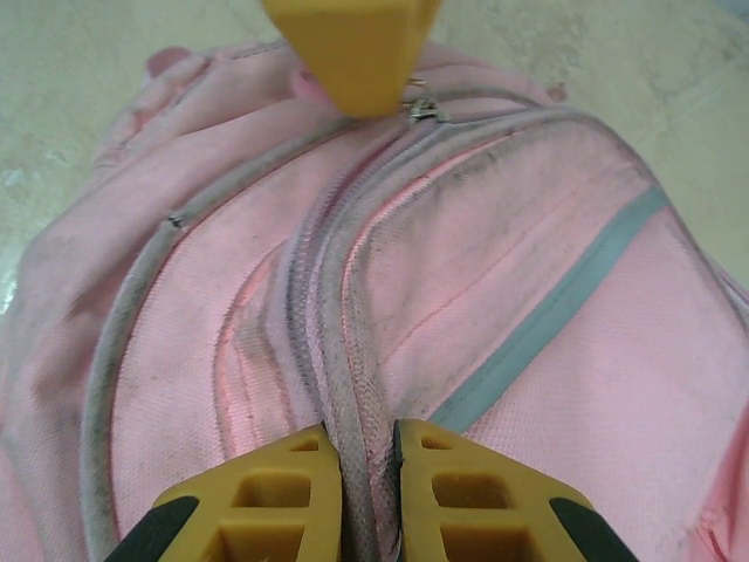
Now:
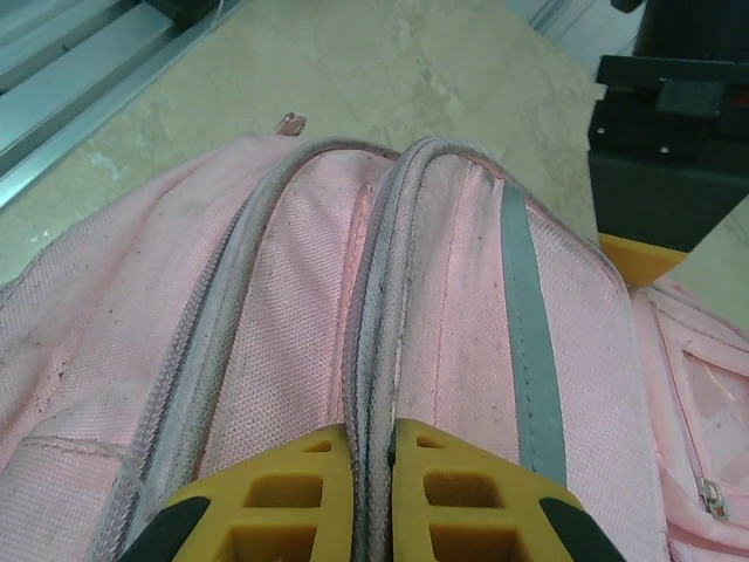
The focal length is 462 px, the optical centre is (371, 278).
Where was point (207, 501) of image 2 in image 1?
on the gripper
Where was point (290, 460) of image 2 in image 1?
on the gripper
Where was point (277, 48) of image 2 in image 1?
out of view
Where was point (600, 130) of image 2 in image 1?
moved
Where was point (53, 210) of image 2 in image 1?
out of view
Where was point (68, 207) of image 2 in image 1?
out of view
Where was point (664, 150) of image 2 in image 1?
moved
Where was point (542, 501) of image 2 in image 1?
on the gripper
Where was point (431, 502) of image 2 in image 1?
on the gripper
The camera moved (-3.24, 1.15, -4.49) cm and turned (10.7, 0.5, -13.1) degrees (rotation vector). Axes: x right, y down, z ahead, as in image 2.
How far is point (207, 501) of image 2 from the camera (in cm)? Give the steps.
Match in image 1: it moves with the camera, so can't triangulate
Depth ≈ 6.2 cm
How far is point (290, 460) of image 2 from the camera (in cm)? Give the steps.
Match in image 1: it moves with the camera, so can't triangulate
Depth ≈ 7.4 cm
